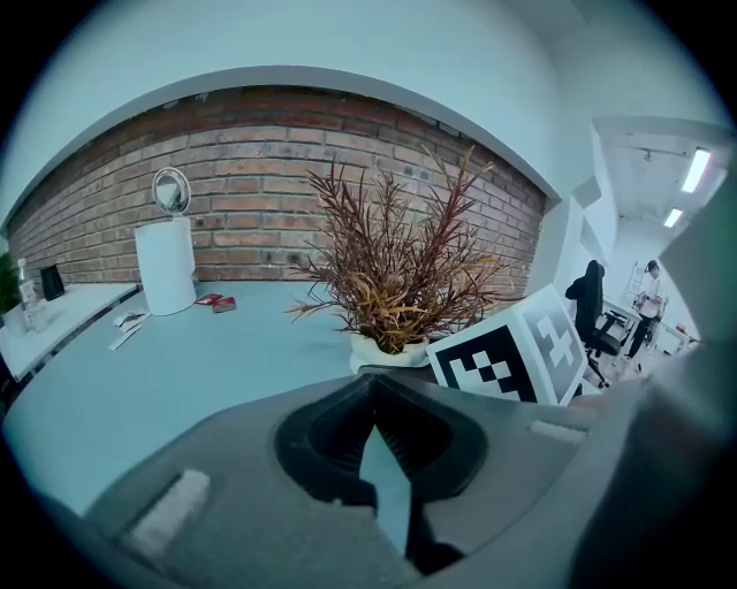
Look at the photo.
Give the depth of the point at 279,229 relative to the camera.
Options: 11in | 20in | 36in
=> 20in
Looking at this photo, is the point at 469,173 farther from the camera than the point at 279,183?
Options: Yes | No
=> Yes
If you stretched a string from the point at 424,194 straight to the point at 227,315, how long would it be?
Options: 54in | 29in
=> 29in
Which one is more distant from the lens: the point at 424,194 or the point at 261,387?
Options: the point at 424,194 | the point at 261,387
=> the point at 424,194
